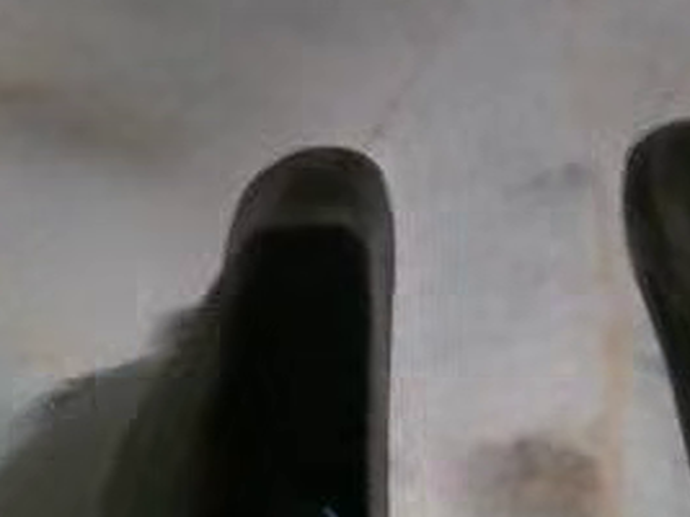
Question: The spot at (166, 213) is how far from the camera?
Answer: 64.3 centimeters

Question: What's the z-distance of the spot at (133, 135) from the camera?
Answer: 64.1 centimeters

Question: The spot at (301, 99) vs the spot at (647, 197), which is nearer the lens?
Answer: the spot at (647, 197)

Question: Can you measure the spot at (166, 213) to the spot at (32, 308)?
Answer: 9.8 centimeters

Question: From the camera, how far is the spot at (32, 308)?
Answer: 64.1 centimeters

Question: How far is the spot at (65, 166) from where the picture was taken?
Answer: 64.0 centimeters

